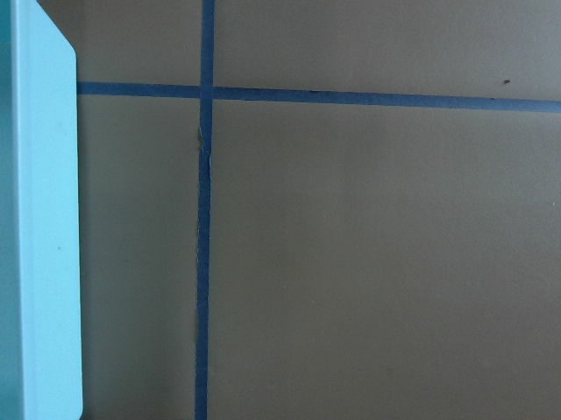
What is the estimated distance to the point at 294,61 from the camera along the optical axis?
333mm

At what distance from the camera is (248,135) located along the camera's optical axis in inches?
13.07

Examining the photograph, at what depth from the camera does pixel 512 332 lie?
1.162 ft

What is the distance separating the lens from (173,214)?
32.9 centimetres

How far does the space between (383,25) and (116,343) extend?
0.342 metres

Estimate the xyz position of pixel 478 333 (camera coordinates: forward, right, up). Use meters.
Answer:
(0.352, 0.171, -0.109)

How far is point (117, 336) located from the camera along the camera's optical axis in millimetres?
328

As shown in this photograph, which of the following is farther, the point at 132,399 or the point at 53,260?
the point at 132,399

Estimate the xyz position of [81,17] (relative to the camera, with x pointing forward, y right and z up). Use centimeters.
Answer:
(31.9, -15.8, 15.1)

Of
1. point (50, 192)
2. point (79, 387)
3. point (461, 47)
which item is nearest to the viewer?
point (50, 192)

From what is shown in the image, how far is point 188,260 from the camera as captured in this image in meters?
0.331

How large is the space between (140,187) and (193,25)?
5.40 inches

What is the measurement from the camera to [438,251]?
347mm

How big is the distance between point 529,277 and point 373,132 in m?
0.188

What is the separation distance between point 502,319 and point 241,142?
27.3 centimetres

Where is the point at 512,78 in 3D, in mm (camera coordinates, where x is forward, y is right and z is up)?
(348, 198, 112)

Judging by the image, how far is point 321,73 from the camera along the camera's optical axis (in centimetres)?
33.5

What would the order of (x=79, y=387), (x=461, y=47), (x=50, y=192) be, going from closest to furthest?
(x=50, y=192), (x=79, y=387), (x=461, y=47)

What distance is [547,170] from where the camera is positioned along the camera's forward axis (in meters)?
0.352

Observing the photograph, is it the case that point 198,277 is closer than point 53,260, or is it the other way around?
point 53,260

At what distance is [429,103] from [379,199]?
3.62 inches

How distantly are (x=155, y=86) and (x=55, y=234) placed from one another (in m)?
0.137
